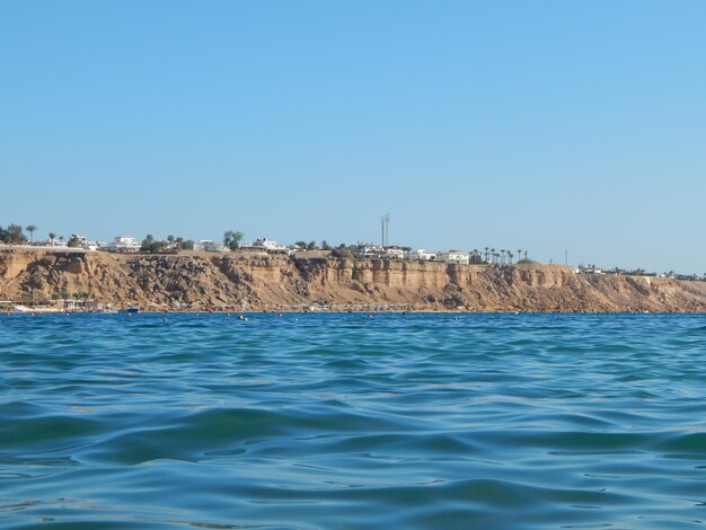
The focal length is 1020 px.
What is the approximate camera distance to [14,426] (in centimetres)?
1012

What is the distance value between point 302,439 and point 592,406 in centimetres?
437

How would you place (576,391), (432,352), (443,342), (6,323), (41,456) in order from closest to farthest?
1. (41,456)
2. (576,391)
3. (432,352)
4. (443,342)
5. (6,323)

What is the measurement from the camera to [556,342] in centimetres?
3150

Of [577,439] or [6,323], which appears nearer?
[577,439]

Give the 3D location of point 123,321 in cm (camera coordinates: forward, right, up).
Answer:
(6091, -1366, -339)

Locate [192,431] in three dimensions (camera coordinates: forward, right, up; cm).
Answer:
(986, -155, -160)

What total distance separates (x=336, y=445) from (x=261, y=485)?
1879 mm

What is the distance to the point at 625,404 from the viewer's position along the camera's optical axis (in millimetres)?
12812

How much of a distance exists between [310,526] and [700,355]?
19363mm

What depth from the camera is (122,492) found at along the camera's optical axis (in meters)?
7.15

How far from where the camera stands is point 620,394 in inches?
557

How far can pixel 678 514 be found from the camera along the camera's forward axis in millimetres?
6719

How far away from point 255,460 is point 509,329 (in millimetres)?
39202

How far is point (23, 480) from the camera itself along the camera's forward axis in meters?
7.64

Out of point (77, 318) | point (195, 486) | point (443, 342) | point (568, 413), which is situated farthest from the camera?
point (77, 318)

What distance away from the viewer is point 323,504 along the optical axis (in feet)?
22.5

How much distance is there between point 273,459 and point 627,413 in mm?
5002

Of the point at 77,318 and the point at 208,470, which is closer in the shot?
the point at 208,470

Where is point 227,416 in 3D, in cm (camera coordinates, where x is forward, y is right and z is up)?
(1065, -131, -158)

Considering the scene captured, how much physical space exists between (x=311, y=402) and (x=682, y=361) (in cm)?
1175

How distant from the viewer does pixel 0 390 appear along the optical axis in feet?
44.3
